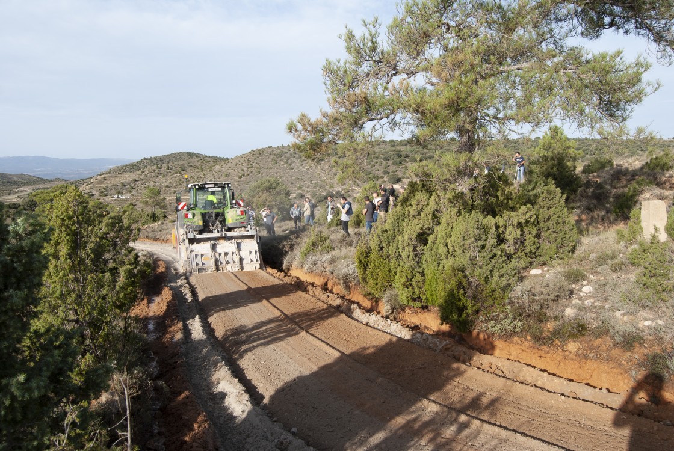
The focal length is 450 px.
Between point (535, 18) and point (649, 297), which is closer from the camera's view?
point (649, 297)

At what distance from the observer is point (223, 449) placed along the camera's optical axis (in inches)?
210

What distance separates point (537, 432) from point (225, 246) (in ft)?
40.0

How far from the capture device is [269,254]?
1830 centimetres

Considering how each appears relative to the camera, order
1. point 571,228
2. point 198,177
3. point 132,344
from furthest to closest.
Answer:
point 198,177
point 571,228
point 132,344

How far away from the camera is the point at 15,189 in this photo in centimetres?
6681

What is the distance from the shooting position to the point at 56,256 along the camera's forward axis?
653cm

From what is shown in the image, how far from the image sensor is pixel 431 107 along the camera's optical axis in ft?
27.7

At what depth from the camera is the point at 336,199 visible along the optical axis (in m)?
30.5

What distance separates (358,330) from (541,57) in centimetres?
686

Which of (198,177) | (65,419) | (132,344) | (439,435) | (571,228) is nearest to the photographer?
(65,419)

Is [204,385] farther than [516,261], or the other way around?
[516,261]

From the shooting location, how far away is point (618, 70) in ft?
27.5

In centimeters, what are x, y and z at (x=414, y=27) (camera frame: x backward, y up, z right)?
(-992, 437, 171)

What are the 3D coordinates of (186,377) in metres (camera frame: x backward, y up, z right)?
(-7.26, -2.47, -2.44)

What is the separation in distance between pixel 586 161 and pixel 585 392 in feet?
77.3

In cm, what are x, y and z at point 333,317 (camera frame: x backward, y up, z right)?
(-1007, -207, -7)

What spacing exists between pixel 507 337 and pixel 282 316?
482 cm

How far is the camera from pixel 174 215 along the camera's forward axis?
137 ft

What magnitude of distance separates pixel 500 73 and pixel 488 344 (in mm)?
5719

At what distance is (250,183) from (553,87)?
40.1 meters

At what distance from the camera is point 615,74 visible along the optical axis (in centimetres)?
841

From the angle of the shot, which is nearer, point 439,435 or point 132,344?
point 439,435
